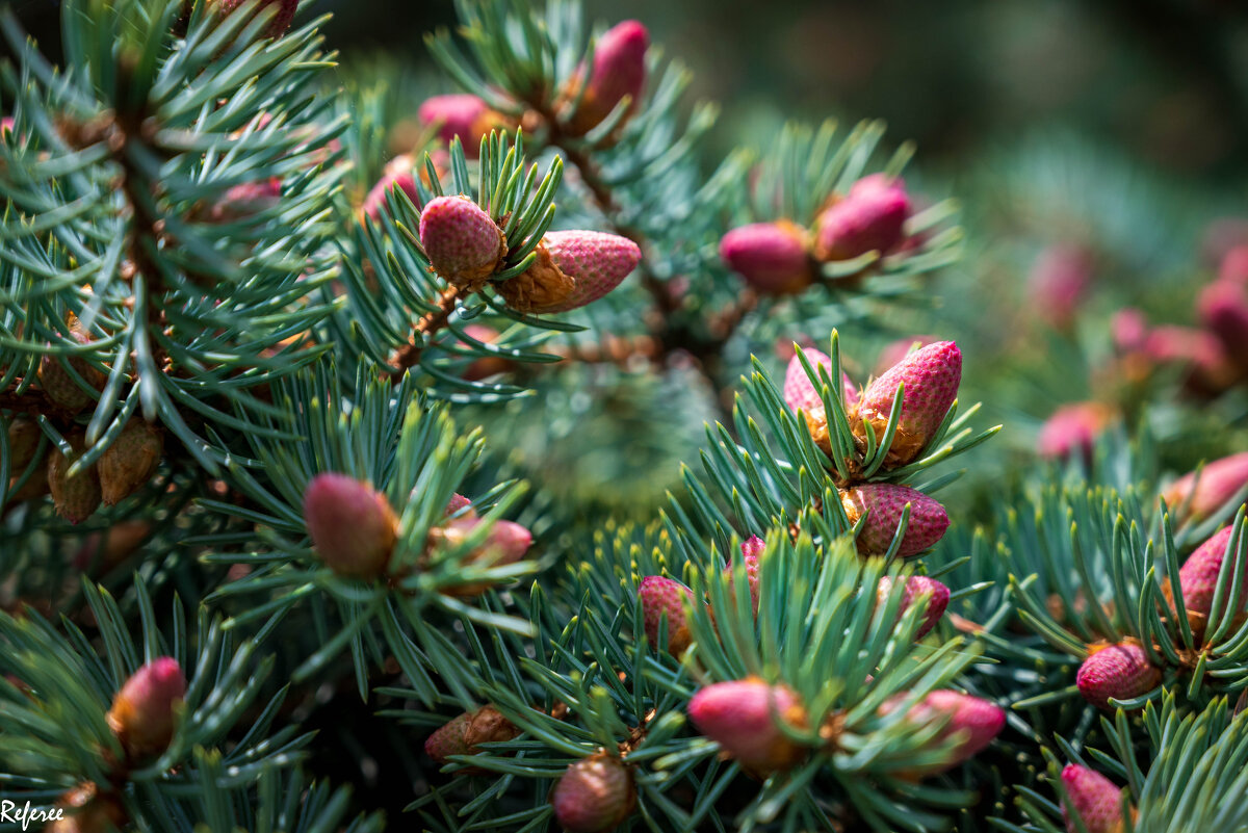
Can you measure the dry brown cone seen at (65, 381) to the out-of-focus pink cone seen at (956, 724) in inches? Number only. 7.1
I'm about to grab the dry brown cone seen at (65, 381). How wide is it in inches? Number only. 0.5
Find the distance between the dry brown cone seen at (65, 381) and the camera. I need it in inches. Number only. 9.5
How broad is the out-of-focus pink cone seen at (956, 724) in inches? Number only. 0.5
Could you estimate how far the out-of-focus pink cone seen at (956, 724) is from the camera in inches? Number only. 8.3
